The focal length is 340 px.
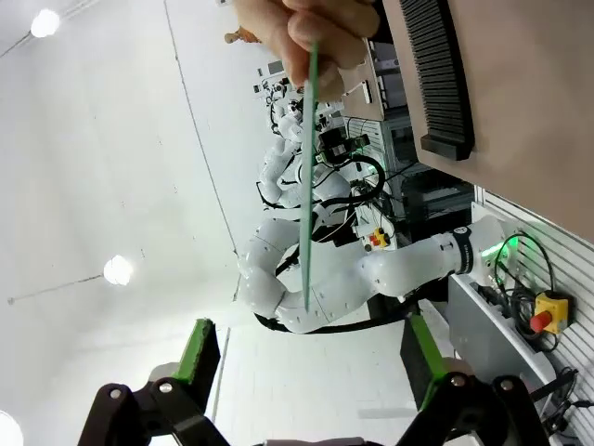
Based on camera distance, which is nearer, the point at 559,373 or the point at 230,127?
the point at 559,373

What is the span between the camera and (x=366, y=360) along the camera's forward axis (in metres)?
3.13

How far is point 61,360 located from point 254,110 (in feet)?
15.81

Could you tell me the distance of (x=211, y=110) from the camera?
4.46 meters

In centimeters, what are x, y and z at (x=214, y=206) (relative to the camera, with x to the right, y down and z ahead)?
(-130.5, -38.4, 506.6)

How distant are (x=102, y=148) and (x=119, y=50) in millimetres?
1506

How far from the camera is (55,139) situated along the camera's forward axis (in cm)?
418.9

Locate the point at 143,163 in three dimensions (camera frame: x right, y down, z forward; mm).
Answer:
(-2352, -1034, 4613)

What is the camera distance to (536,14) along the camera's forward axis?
298 millimetres

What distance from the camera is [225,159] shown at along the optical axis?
4791 mm

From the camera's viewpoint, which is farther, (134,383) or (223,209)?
(223,209)

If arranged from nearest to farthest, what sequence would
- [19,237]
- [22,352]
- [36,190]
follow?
[22,352], [19,237], [36,190]

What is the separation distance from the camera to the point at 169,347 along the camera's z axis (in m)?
3.96

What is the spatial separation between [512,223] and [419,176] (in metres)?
1.38

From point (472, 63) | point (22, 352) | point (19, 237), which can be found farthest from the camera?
point (19, 237)

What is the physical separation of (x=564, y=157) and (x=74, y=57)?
5674mm

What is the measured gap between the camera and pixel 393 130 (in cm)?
176.8

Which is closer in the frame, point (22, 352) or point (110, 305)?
point (22, 352)

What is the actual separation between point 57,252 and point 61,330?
131.3 centimetres

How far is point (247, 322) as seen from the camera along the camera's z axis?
4.15 m

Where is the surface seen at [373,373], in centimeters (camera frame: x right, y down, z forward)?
(71.2, 135.8, 294.5)

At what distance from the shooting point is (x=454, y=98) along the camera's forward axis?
0.59m

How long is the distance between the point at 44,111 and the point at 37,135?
0.40 meters
